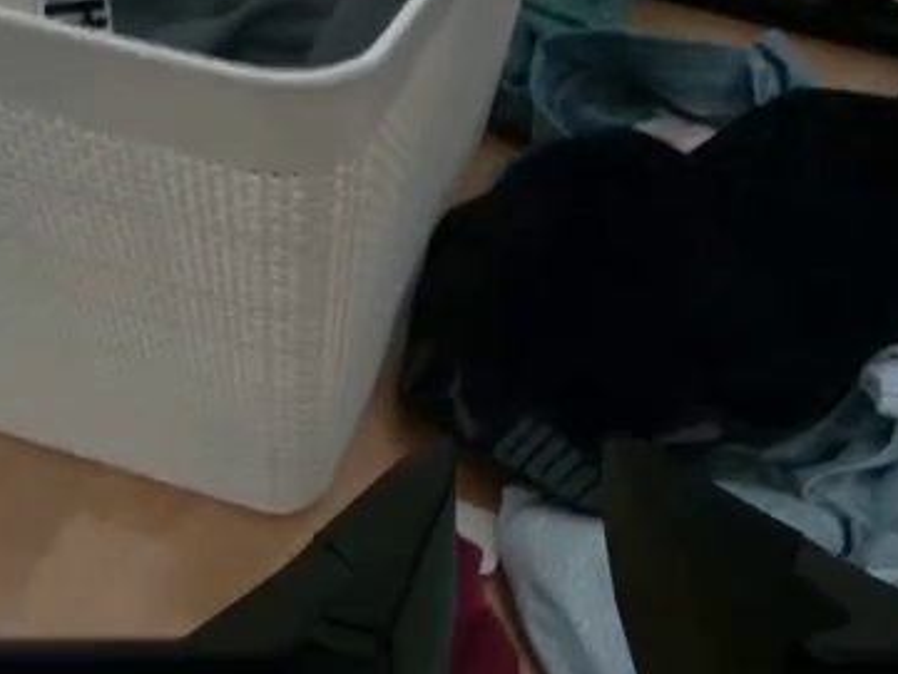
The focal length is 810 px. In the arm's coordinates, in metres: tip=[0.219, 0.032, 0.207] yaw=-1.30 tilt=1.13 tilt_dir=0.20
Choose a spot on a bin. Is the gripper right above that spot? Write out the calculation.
Bin: at (83, 254)
Going straight down, the gripper lands: below the image
Offset right in the image ≈ -0.108 m
Offset up in the image ≈ 0.113 m
Image right, in the arm's axes = (cos(yaw), sin(yaw)) = (cos(-1.30), sin(-1.30)) = (0.267, -0.964)
Image up, in the arm's axes = (-sin(yaw), cos(yaw)) = (0.964, 0.267)
Move = offset right × image right + offset up × image up = -0.108 × (0.267, -0.964) + 0.113 × (0.964, 0.267) = (0.080, 0.134) m
New position = tip + move = (0.219, 0.032) + (0.080, 0.134) = (0.299, 0.166) m
Distance to move = √(0.080² + 0.134²) = 0.156 m
Lined up (within 0.02 m)? 0.156 ≥ 0.02, so no
